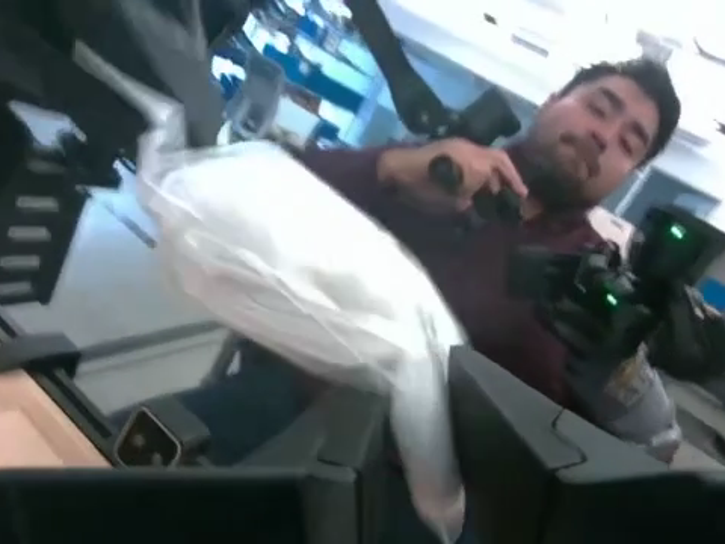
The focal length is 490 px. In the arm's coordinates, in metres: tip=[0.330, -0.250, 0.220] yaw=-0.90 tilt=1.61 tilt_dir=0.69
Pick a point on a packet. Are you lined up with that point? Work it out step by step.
Packet: at (302, 287)
Going straight down, the gripper lands: below the image
Error right in the image ≈ -0.031 m
Error up in the image ≈ -0.012 m, after correcting for the viewing angle (in raw pixels, the point is above the landing spot)
Image right, in the arm's axes = (cos(yaw), sin(yaw)) = (cos(-0.90), sin(-0.90)) = (0.622, -0.783)
Image up, in the arm's axes = (-sin(yaw), cos(yaw)) = (0.783, 0.622)
Move = error right × image right + error up × image up = -0.031 × (0.622, -0.783) + (-0.012) × (0.783, 0.622) = (-0.029, 0.017) m
Goal = tip + move = (0.330, -0.250) + (-0.029, 0.017) = (0.301, -0.233) m
Length of the move = √((-0.029)² + 0.017²) = 0.034 m
Lined up (within 0.02 m)? 0.034 ≥ 0.02, so no
